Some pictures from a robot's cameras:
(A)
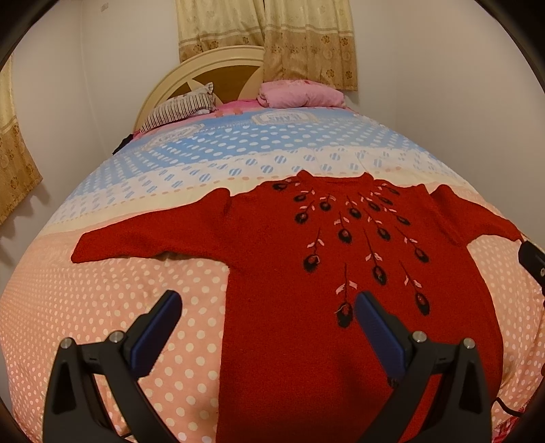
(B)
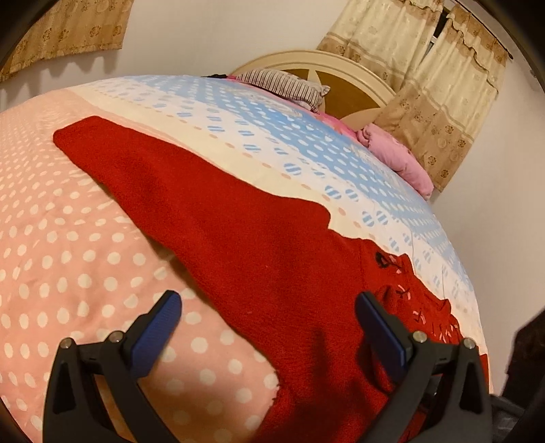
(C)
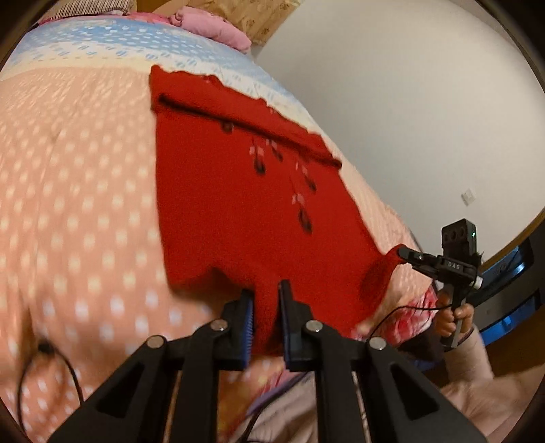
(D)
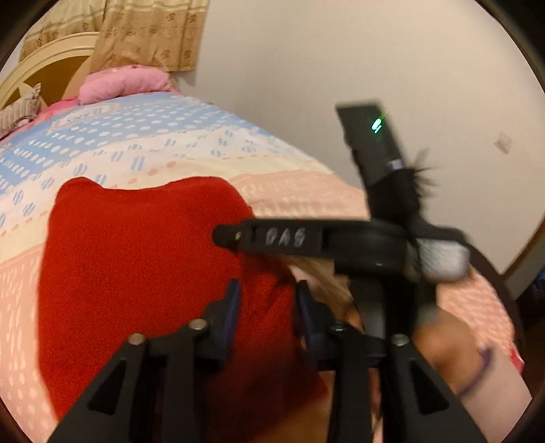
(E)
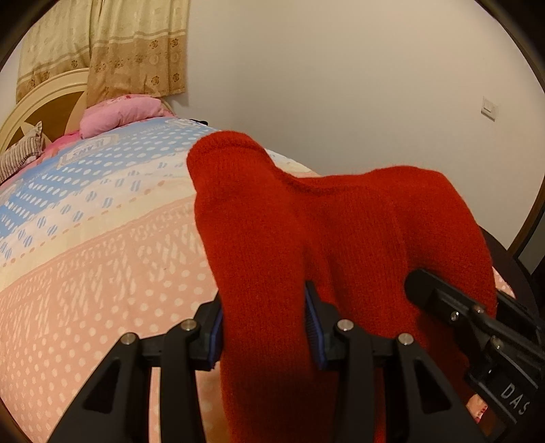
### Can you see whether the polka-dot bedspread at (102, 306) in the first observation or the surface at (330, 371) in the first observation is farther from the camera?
The polka-dot bedspread at (102, 306) in the first observation

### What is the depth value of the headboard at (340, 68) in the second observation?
Approx. 1.101 m

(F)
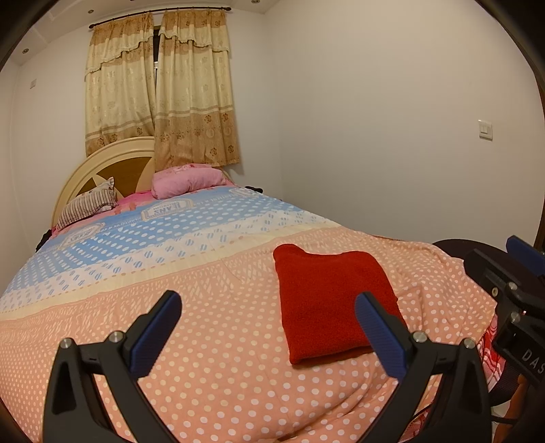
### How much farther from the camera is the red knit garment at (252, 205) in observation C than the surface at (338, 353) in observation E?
0.135 m

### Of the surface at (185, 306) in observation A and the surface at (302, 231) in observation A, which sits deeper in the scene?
The surface at (302, 231) in observation A

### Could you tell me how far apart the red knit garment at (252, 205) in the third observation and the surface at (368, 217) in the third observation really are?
Approx. 0.326 m

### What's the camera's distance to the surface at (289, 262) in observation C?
Approx. 0.193 m

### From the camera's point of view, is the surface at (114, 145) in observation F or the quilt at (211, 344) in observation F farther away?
The surface at (114, 145) in observation F

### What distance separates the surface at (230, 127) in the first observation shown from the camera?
Approx. 0.798 m

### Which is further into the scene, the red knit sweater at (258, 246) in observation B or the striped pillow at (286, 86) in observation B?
The striped pillow

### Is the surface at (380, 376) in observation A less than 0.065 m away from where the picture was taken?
No

